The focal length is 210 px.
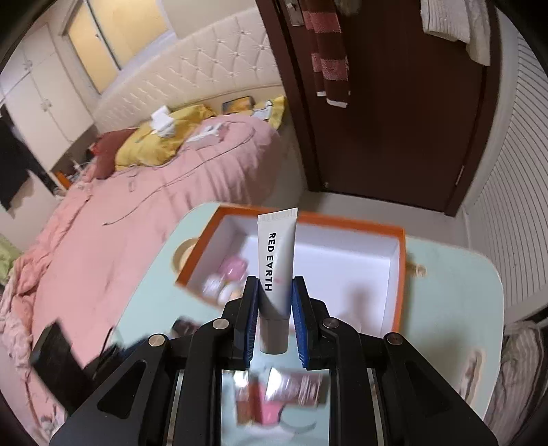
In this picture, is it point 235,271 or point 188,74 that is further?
point 188,74

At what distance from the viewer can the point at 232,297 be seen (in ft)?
0.788

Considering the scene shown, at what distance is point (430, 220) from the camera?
2.596ft

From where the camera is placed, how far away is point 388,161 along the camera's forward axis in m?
0.747

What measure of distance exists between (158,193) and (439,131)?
1030mm

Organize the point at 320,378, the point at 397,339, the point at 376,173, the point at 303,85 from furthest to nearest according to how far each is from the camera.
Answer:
the point at 376,173, the point at 303,85, the point at 320,378, the point at 397,339

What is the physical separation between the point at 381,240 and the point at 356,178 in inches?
30.64

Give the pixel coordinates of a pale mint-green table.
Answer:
[456, 295]

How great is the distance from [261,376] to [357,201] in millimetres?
931

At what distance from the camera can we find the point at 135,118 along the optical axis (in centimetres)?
108.0

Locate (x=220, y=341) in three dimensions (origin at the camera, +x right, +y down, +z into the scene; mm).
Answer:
(-20, 43, 71)

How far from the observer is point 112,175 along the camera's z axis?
1011mm

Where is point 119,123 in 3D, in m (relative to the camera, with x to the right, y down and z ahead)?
(-1.213, -0.838, 1.174)

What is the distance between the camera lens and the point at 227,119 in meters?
0.741

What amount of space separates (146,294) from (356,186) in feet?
3.110

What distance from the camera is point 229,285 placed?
0.254 meters

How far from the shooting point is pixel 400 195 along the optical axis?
0.856 meters

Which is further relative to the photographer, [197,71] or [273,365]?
[197,71]
